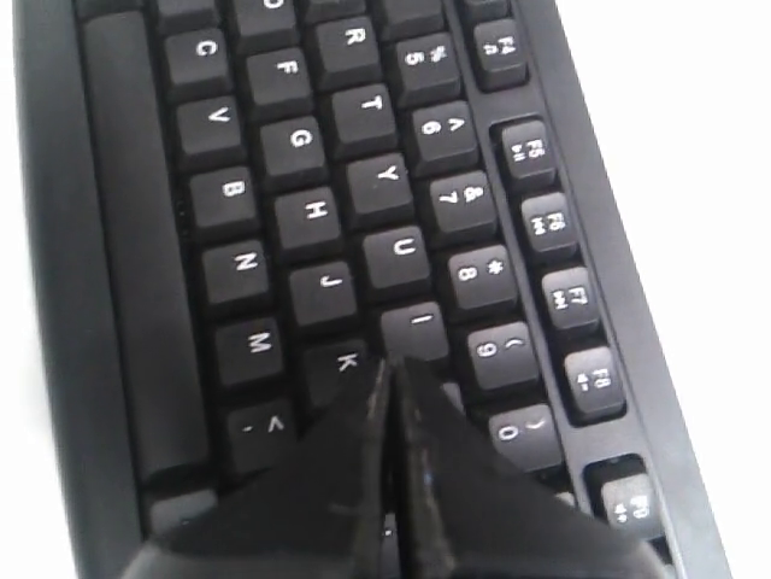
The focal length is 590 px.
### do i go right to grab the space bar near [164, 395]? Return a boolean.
False

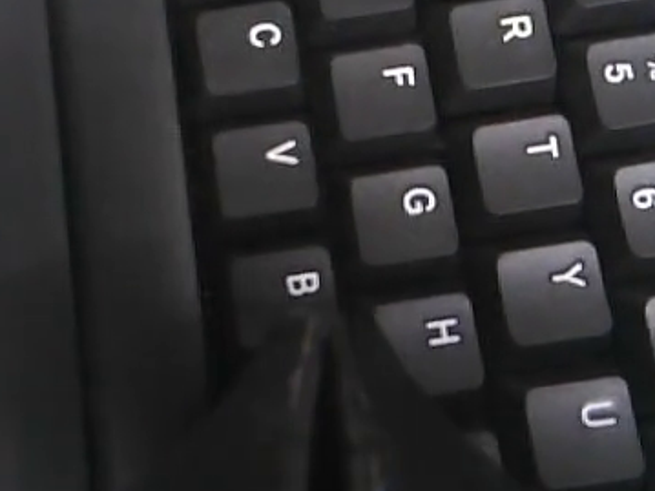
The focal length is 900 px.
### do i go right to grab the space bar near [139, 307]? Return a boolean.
False

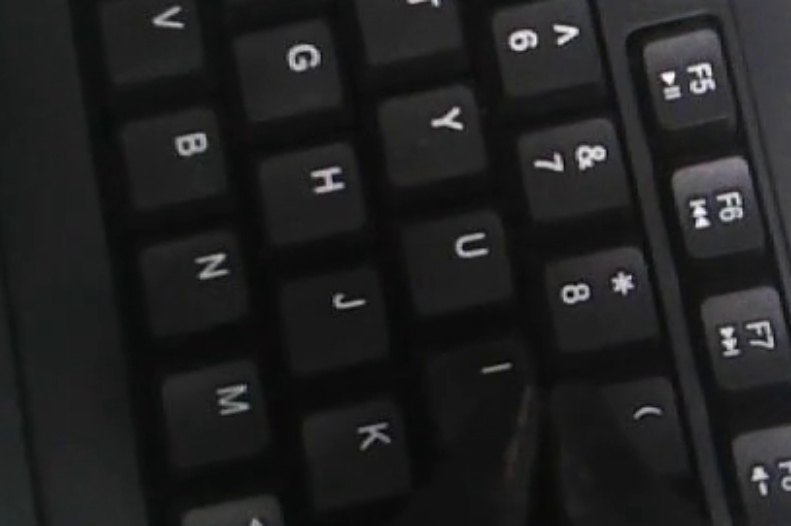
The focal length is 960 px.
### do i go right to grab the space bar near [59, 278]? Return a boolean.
False

